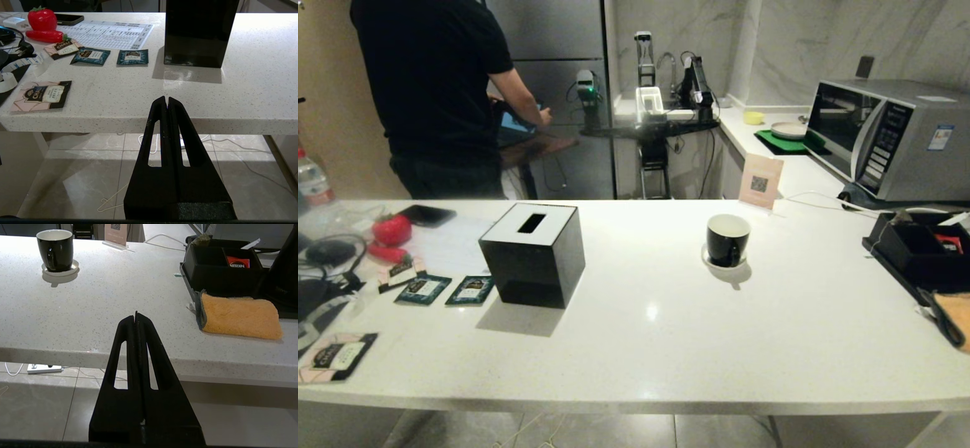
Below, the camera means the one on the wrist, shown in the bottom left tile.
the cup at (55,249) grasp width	82mm.
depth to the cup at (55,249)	514mm.
